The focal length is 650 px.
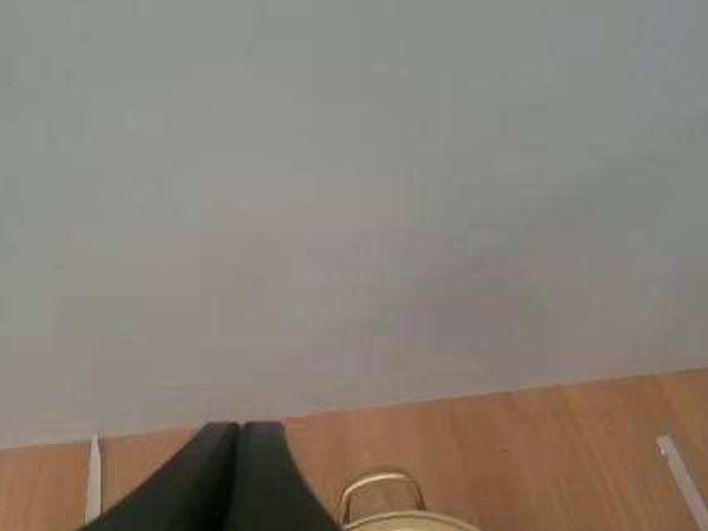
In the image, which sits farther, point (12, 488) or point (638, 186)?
point (12, 488)

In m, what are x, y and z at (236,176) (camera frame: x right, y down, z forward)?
(-0.061, -0.045, 0.336)

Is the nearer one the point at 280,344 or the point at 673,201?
the point at 673,201

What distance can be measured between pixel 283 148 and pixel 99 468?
32.5 centimetres

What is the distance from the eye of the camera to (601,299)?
0.473 metres

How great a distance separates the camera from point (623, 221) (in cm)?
41.3

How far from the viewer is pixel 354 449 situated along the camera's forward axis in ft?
1.690

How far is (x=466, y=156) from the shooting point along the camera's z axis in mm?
351

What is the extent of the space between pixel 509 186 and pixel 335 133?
109mm

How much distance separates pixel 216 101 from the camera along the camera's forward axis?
0.987 ft

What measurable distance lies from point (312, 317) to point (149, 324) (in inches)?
4.21

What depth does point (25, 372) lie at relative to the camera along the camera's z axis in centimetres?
43.7

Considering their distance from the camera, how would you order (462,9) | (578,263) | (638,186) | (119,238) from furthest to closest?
1. (578,263)
2. (638,186)
3. (119,238)
4. (462,9)

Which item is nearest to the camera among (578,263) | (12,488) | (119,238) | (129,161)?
(129,161)

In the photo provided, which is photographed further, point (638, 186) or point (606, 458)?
point (606, 458)

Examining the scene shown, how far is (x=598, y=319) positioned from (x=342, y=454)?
8.71 inches

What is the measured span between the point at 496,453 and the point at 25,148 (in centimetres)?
39.8

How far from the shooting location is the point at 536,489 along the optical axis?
0.494 m

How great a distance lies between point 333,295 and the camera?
1.388ft

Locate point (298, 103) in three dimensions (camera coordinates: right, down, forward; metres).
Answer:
(-0.026, -0.076, 0.309)

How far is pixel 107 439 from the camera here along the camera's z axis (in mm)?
515

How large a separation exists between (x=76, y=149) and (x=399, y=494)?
338mm

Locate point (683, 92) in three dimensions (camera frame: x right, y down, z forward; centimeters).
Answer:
(16.6, -8.7, 34.2)
